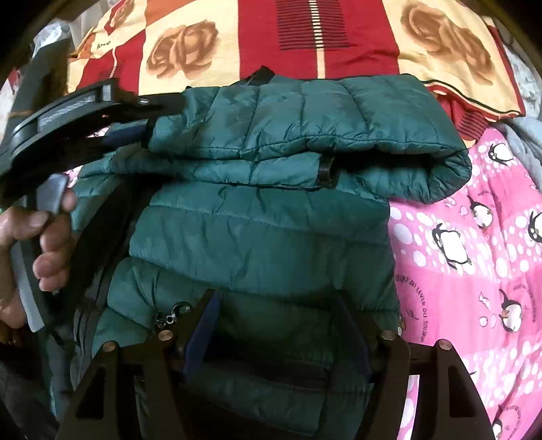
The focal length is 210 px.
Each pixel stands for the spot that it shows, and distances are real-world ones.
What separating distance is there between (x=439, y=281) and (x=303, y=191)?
139 millimetres

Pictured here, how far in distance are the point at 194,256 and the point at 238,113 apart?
0.127m

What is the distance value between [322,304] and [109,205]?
0.673 ft

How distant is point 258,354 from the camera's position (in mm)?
99

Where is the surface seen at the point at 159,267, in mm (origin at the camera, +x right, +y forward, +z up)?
(-77, 126, -18)

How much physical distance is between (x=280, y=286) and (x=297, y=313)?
17 mm

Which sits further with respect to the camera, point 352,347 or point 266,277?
point 266,277

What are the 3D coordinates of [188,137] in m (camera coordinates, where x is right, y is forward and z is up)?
(-0.071, 0.151, 0.086)

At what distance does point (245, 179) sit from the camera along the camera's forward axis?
0.502 feet

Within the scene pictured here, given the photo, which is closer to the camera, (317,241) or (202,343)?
(202,343)

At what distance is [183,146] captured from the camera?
151 millimetres

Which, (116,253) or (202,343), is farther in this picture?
(116,253)

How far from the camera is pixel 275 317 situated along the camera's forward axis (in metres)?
0.107

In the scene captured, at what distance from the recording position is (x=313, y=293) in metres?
0.111

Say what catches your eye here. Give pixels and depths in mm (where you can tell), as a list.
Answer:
- sleeve (305, 132): 129 mm
- penguin sheet (474, 237)
- blanket (339, 51)
- jacket (257, 237): 132 mm

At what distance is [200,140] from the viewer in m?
0.149

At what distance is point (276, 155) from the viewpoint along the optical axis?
0.147m

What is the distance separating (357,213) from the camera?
14.4 cm
